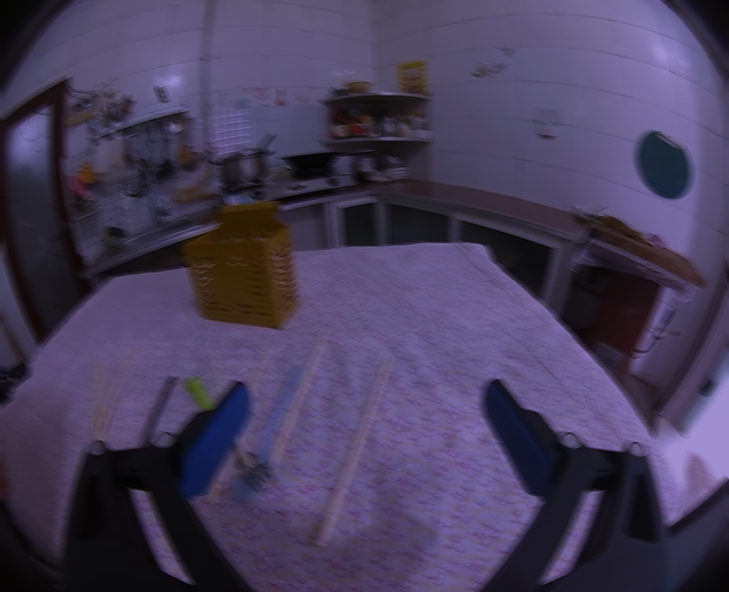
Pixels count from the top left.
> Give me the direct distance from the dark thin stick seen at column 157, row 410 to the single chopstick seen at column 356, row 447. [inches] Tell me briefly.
Best guess: 9.3 inches.
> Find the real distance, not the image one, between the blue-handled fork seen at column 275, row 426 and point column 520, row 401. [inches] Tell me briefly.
10.0 inches or so.
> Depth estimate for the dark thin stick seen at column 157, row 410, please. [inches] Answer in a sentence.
It's roughly 9.6 inches from the lens.
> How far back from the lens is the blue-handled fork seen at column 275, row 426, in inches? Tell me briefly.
9.7 inches from the camera.
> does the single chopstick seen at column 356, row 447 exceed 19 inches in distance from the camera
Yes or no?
No.
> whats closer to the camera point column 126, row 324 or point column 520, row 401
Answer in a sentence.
Point column 520, row 401 is the nearer one.
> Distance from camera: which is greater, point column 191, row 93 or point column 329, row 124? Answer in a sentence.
The farther one is point column 329, row 124.
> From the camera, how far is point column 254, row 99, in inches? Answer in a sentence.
The depth is 52.2 inches.
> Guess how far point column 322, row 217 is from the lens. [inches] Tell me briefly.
Estimated at 55.1 inches.
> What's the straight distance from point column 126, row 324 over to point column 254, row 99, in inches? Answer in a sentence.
The distance is about 63.9 inches.
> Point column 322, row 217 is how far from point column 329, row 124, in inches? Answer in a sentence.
It's about 35.2 inches.
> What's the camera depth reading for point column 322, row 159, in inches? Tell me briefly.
Somewhere near 55.0 inches.
